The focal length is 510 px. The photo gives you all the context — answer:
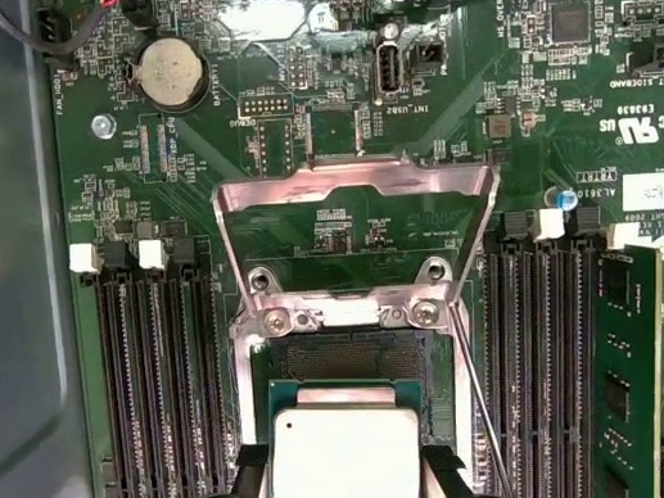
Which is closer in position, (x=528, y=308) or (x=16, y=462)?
(x=16, y=462)

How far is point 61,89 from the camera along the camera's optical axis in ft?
0.512

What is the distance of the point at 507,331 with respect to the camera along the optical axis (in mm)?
165

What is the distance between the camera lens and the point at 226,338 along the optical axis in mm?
164

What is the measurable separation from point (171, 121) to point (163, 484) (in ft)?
0.394

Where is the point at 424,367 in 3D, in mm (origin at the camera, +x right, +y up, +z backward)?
(29, -38, -164)

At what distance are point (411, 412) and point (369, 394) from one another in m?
0.013

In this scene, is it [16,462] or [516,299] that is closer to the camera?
[16,462]

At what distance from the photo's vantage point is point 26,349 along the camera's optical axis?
0.462 feet

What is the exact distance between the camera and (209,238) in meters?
0.162

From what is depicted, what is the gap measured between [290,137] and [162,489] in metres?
0.124

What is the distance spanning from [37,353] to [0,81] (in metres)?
0.079

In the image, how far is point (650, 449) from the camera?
0.457ft

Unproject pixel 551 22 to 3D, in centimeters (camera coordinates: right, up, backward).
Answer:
(6.7, 7.0, -15.8)

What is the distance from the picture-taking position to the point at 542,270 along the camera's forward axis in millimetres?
161

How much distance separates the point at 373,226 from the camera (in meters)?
0.163

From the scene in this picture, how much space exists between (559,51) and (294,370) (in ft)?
0.424

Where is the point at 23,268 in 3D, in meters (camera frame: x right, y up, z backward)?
(-0.089, -0.006, -0.142)

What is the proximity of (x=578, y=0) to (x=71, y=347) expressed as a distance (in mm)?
193

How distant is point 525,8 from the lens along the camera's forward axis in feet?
0.517
